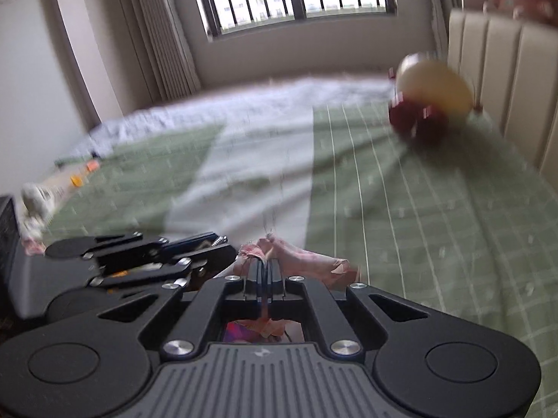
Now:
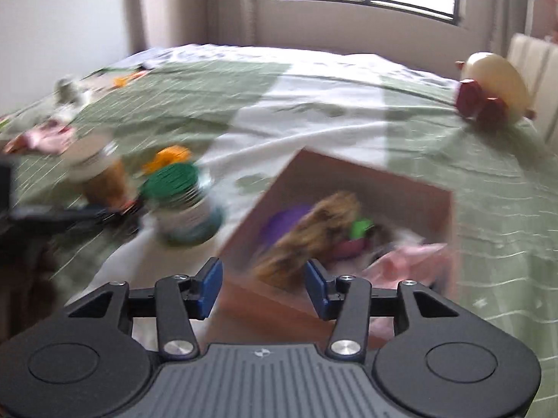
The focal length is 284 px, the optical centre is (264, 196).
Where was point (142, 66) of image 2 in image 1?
[94, 153]
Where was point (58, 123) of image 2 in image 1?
[30, 241]
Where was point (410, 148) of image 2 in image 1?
[334, 211]
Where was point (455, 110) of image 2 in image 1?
[391, 131]
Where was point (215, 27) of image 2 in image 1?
[160, 82]
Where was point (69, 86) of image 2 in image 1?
[31, 195]
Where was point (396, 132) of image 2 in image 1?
[322, 190]
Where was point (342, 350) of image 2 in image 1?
on the gripper
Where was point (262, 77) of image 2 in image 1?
[198, 150]
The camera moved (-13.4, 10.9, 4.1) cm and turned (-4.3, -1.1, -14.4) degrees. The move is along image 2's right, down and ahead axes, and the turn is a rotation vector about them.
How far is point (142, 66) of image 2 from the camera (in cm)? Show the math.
In image 1: (94, 153)
Lens distortion: too large to triangulate
Estimated depth ≈ 102.7 cm
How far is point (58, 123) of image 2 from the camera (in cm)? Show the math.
In image 1: (30, 241)
Lens distortion: too large to triangulate
Estimated depth ≈ 59.7 cm
